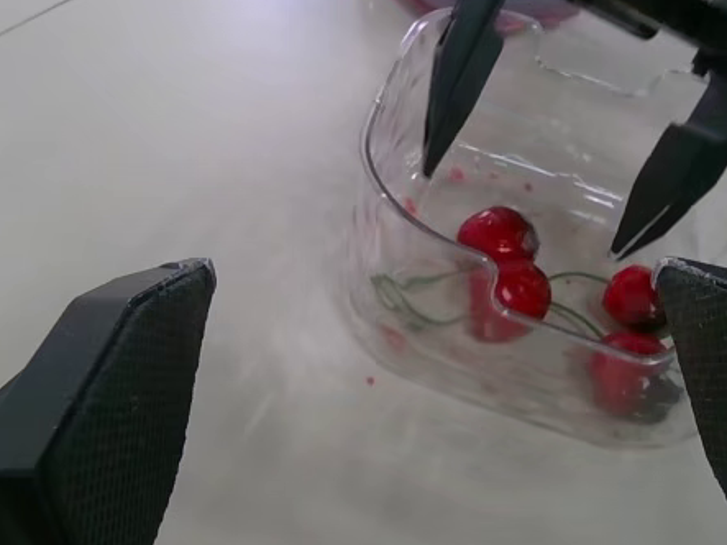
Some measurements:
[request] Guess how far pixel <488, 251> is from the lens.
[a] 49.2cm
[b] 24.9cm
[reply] [b]
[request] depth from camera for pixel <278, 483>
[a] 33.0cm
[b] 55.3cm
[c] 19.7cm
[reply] [c]
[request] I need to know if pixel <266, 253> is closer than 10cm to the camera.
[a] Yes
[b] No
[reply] [b]
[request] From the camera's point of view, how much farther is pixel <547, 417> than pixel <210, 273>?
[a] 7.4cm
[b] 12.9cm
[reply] [b]
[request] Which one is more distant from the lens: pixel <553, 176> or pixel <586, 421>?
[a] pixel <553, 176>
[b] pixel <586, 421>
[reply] [a]
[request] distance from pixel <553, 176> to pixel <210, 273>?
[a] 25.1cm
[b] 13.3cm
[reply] [a]
